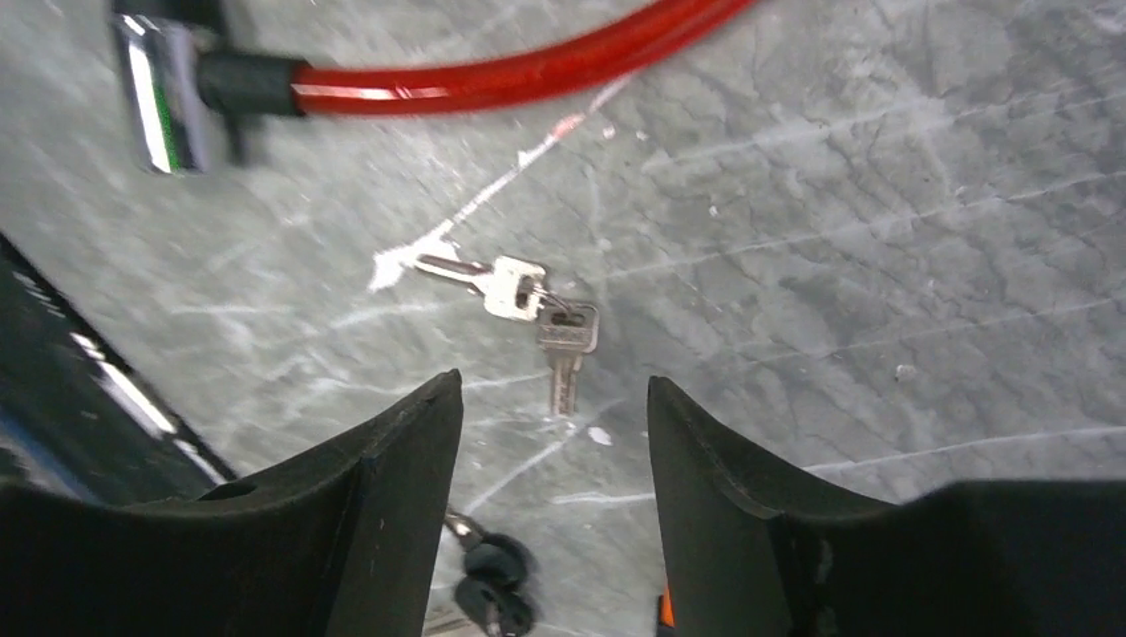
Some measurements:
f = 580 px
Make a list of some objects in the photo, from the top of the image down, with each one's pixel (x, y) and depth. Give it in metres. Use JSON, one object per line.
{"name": "black plastic part", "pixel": [231, 82], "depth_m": 0.156}
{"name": "silver key", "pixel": [511, 288], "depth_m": 0.180}
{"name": "silver key", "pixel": [567, 335], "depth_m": 0.182}
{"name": "black plastic part", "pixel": [76, 414], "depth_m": 0.227}
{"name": "black plastic part", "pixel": [499, 559], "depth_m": 0.211}
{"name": "black plastic part", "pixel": [473, 596], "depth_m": 0.210}

